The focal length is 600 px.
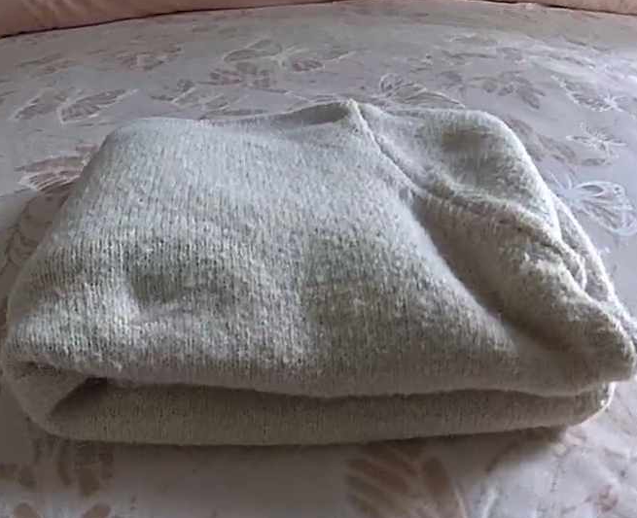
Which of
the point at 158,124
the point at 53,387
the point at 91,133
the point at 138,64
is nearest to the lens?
the point at 53,387

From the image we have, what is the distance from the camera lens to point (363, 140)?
32.5 centimetres

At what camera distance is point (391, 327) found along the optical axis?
20.4 centimetres

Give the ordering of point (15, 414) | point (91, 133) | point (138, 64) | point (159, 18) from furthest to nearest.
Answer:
point (159, 18) > point (138, 64) > point (91, 133) > point (15, 414)

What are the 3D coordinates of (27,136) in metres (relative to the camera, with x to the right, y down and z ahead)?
(-0.263, -0.126, 0.509)

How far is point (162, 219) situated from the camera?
227 mm

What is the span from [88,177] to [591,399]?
23.9 cm

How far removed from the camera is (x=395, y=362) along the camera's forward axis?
20.2 cm

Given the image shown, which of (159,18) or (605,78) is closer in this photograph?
(605,78)

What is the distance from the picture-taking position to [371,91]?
58.4 centimetres

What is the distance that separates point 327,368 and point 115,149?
16.3cm

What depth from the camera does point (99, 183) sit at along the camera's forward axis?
0.831ft

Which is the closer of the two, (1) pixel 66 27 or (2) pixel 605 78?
(2) pixel 605 78

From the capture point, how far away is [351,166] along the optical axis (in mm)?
296

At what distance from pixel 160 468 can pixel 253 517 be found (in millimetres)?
43

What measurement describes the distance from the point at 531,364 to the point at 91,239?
167 mm

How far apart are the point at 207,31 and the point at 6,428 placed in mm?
726

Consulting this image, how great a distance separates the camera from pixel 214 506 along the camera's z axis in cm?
20.3

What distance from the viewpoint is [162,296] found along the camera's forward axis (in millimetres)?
208

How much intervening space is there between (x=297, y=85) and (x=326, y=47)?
6.37 inches

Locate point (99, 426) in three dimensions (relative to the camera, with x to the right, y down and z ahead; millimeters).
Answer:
(-83, 62, 209)

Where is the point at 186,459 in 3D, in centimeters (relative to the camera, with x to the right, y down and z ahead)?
(-5.1, 7.7, 21.9)
